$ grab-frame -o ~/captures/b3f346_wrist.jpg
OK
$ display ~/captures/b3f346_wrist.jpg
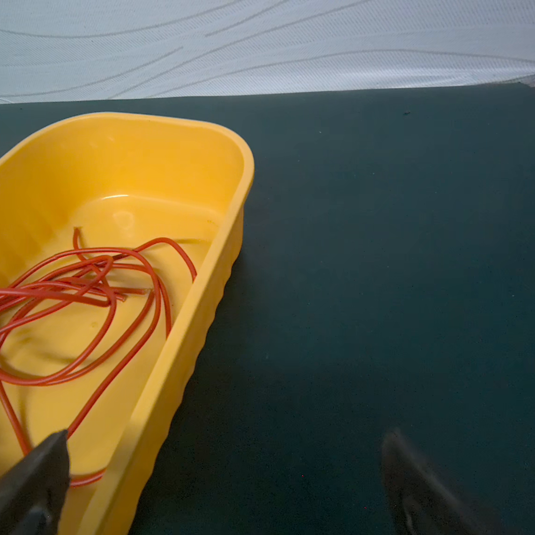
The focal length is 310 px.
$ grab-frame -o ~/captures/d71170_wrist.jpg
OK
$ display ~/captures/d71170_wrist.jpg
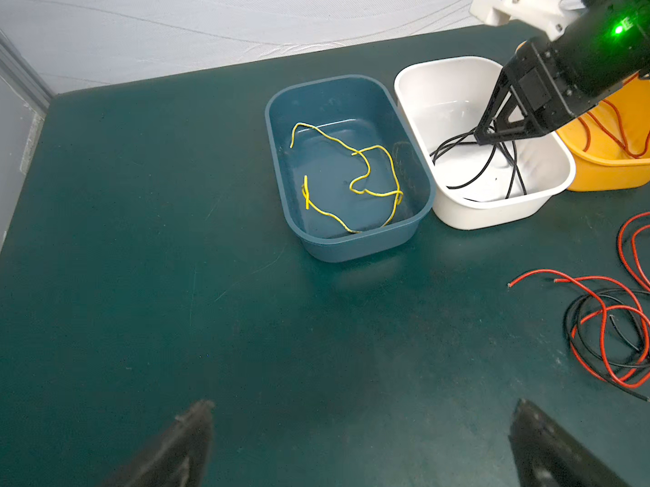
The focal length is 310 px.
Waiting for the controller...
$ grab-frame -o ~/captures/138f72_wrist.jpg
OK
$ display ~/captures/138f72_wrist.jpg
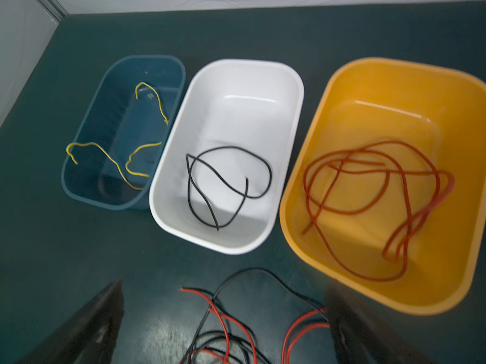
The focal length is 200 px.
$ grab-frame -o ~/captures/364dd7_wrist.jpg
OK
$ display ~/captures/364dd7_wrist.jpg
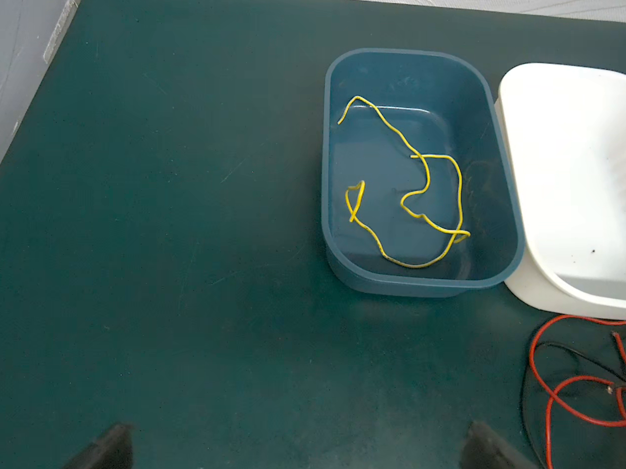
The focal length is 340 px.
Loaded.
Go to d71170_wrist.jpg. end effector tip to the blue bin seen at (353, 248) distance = 232 mm
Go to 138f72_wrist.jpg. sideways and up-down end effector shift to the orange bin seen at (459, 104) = right: 272 mm, up: 51 mm
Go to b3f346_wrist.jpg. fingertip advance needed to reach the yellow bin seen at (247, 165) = 116 mm
